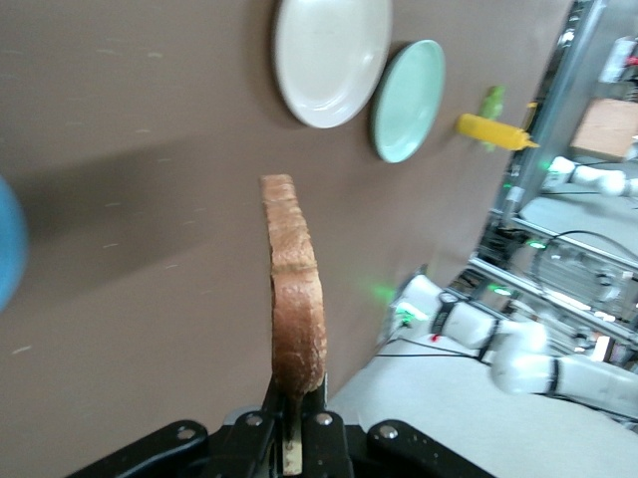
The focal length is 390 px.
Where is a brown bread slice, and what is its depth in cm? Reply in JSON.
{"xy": [295, 299], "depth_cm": 12.8}
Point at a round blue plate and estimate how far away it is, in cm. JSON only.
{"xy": [9, 249], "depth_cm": 27.9}
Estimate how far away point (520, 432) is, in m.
1.027
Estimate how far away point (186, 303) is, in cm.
47.6
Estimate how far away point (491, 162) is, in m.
1.345
